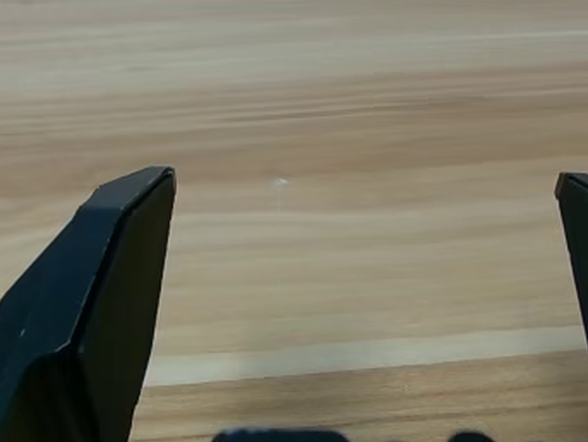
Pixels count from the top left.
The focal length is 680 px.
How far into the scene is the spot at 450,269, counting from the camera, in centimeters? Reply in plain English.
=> The spot at 450,269 has a depth from the camera of 20cm.
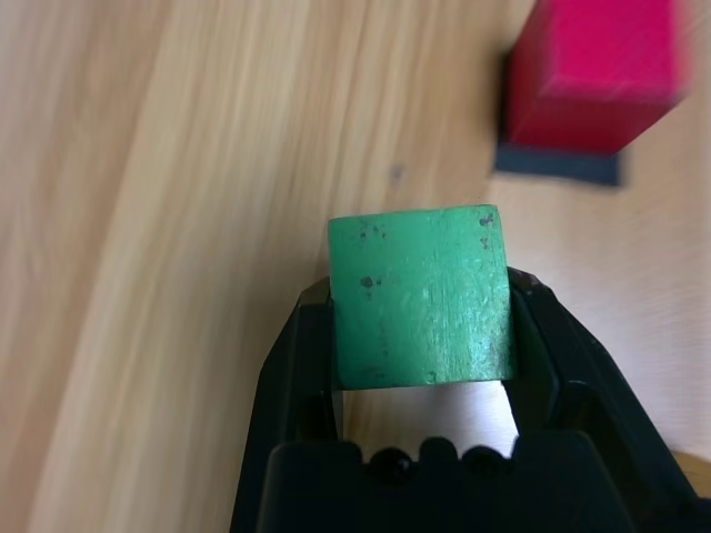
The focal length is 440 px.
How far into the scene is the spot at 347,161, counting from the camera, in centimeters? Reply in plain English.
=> The spot at 347,161 has a depth from the camera of 17cm.
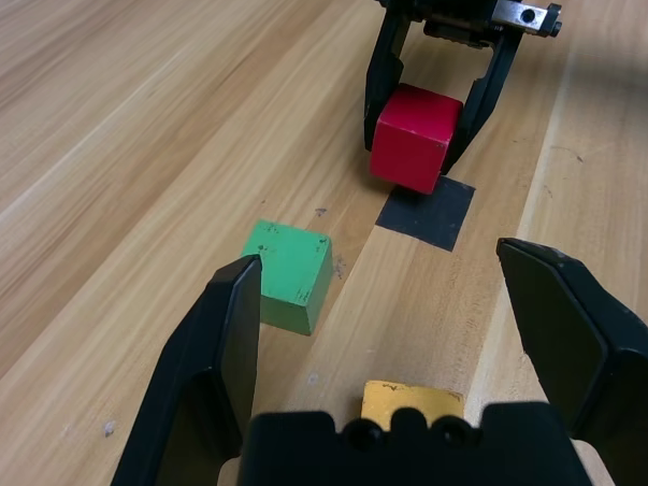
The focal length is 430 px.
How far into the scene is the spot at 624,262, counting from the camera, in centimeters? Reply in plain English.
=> The spot at 624,262 has a depth from the camera of 24cm.
